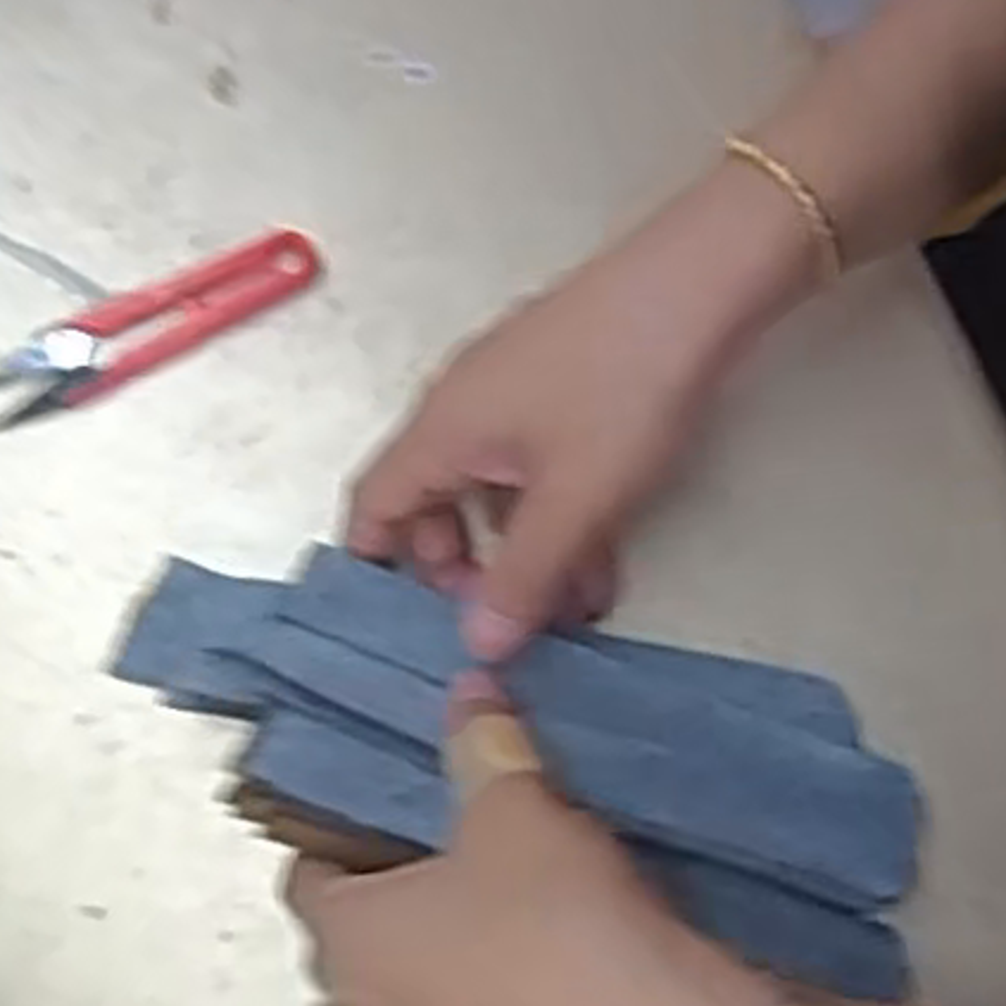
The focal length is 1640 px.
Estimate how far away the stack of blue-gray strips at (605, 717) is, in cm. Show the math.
Endpoints: (113, 648), (920, 863)
Actual span ≈ 22.2 cm
Span in the image = √((920 - 113)² + (863 - 648)²) = 835 px
Distance = focal length · actual span / span in the image = 1640 · 22.2 / 835 = 43.6 cm
